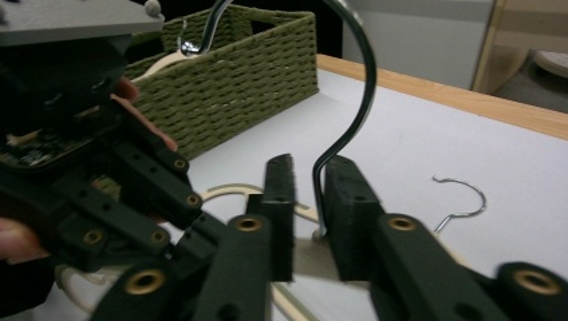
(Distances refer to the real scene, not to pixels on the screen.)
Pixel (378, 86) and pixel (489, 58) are 112 centimetres apart.
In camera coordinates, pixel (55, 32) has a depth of 9 centimetres.
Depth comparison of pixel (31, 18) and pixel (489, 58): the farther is pixel (489, 58).
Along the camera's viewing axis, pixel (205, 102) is 36 centimetres out.
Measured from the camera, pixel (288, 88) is 44 centimetres away.
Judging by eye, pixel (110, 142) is 14 centimetres from the camera.
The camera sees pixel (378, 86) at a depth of 47 centimetres.
